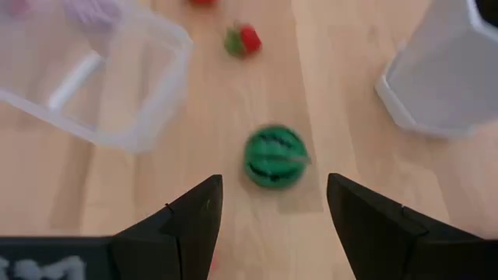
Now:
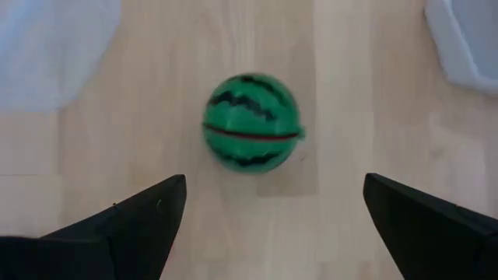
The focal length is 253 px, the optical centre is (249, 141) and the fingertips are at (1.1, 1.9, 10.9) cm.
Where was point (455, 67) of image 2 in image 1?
[401, 120]
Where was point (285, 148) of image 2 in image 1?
[299, 167]
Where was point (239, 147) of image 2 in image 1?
[271, 166]
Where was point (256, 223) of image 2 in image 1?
[280, 235]
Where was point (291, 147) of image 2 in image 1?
[303, 168]
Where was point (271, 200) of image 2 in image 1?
[289, 216]
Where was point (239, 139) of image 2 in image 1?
[271, 161]
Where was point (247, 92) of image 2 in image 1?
[274, 132]
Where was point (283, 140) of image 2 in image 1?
[298, 160]
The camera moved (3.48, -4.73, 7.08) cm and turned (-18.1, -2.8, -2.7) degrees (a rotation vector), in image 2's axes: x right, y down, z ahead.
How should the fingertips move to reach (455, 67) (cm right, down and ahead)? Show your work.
Match in image 1: (401, 120)
Lens distortion: small
Without the rotation = (401, 120) rotated by (18.1, 2.8, 2.7) degrees = (434, 41)
Disparity in y = 41 - 67 = -26 px
Pixels from centre = 41 - 141 = -100 px
Depth = (focal length * move down - pixels from centre * move ahead) / disparity = (253 * (-4.73) - (-100) * 7.08) / (-26) = (-1196.69 - (-708)) / (-26) = -488.69 / (-26) = 18.8 cm
Right of the camera ~ 15.5 cm
Down from the camera ~ -5.6 cm
Offset = (right, down, depth) - fingertips = (15.5, -5.6, 18.8) - (1.1, 1.9, 10.9) = (14.4, -7.5, 7.9) cm
Between the fingers? no
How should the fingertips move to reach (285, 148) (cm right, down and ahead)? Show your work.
Match in image 1: (299, 167)
Lens distortion: small
Without the rotation = (299, 167) rotated by (18.1, 2.8, 2.7) degrees = (314, 89)
Disparity in y = 89 - 148 = -59 px
Pixels from centre = 89 - 141 = -52 px
Depth = (focal length * move down - pixels from centre * move ahead) / disparity = (253 * (-4.73) - (-52) * 7.08) / (-59) = (-1196.69 - (-368.16)) / (-59) = -828.53 / (-59) = 14.0 cm
Right of the camera = (x - centre x) * depth / focal length = (285 - 249) * 14.0 / 253 = 2.0 cm
Down from the camera = (y - centre y) * depth / focal length = (148 - 141) * 14.0 / 253 = 0.4 cm
Offset = (right, down, depth) - fingertips = (2.0, 0.4, 14.0) - (1.1, 1.9, 10.9) = (0.9, -1.5, 3.1) cm
Between the fingers? no
